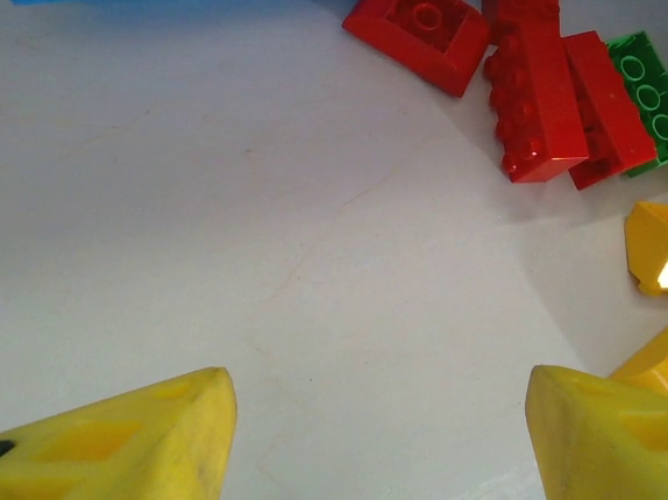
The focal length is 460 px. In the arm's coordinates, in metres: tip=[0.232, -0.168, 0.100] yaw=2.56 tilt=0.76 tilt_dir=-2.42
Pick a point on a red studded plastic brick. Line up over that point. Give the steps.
Red studded plastic brick: at (412, 20)
Spot straight below the gripper: (326, 372)
Offset right in the image ≈ 0.030 m
Offset up in the image ≈ 0.144 m
Image right, in the arm's axes = (cos(yaw), sin(yaw)) = (cos(2.56), sin(2.56)) = (-0.836, 0.549)
Image up, in the arm's axes = (-sin(yaw), cos(yaw)) = (-0.549, -0.836)
Move = offset right · image right + offset up · image up = 0.030 · (-0.836, 0.549) + 0.144 · (-0.549, -0.836) = (-0.104, -0.104) m
Goal = tip + move = (0.232, -0.168) + (-0.104, -0.104) = (0.128, -0.272) m
Distance to move = √((-0.104)² + (-0.104)²) = 0.147 m
Lined up already (within 0.02 m)? 0.147 ≥ 0.02, so no
